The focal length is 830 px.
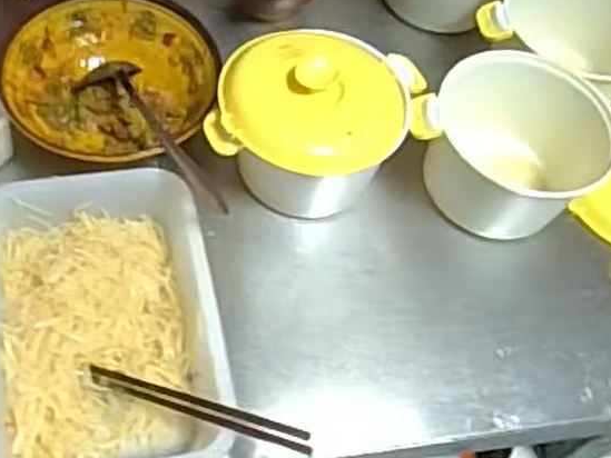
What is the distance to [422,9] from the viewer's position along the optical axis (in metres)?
1.030

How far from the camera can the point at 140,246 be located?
80.1cm

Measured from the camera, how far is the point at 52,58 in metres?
0.861

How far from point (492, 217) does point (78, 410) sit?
0.456m

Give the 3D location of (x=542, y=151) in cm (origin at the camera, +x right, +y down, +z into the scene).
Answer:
(25.2, -8.7, 93.3)

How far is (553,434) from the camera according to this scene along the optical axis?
32.21 inches

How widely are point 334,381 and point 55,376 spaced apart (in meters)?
0.254

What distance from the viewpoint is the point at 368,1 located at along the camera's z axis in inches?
43.02

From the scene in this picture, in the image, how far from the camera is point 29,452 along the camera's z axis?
683 millimetres

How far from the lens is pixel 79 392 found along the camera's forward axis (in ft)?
2.335

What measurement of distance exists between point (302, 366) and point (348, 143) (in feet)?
0.695

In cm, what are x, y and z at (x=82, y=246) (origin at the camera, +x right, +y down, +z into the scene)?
(-21.2, 1.6, 76.8)

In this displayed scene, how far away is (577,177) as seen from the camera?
94.0 cm

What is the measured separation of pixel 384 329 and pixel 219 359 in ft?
0.648

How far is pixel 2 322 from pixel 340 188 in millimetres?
351

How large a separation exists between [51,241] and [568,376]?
19.84 inches

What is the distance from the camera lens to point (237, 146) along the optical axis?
0.757 metres

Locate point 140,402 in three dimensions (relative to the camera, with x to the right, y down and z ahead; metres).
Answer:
(-0.147, 0.151, 0.732)
